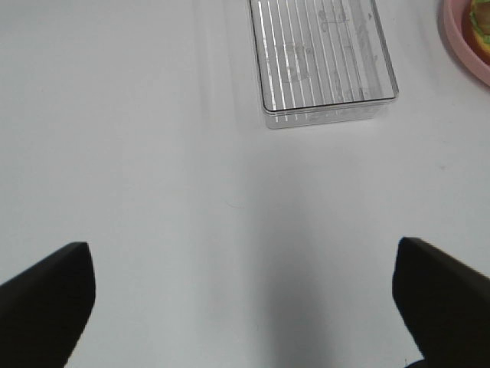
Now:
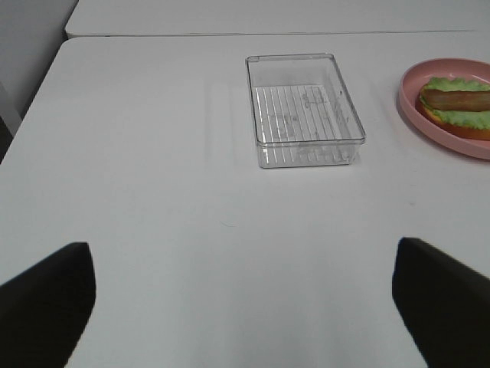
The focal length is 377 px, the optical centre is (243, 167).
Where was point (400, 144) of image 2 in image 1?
[437, 83]
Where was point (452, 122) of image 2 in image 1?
out of view
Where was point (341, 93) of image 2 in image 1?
[371, 17]
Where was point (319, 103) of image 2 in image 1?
[340, 22]
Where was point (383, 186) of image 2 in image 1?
[413, 146]
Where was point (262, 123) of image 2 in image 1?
[268, 60]
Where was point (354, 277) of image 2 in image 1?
[373, 267]
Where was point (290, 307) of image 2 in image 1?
[306, 305]
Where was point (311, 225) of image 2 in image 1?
[328, 203]
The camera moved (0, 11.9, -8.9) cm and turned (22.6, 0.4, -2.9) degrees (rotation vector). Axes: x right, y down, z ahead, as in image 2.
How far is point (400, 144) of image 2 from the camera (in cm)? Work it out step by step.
In image 1: (437, 83)
Lens distortion: small
With the camera's turn undone = (437, 83) rotated by (-22.6, -0.4, 2.9) degrees = (433, 244)
Parallax in y = 244 - 144 = 100 px
Pixels from centre = 244 - 167 = 77 px
Depth = (focal length * move down - pixels from centre * move ahead) / parallax = (377 * 11.9 - 77 * (-8.9)) / 100 = (4486.3 - (-685.3)) / 100 = 5171.6 / 100 = 51.7 cm
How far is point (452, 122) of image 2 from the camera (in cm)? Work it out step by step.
In image 1: out of view, so can't triangulate
Depth by eye ≈ 50.5 cm
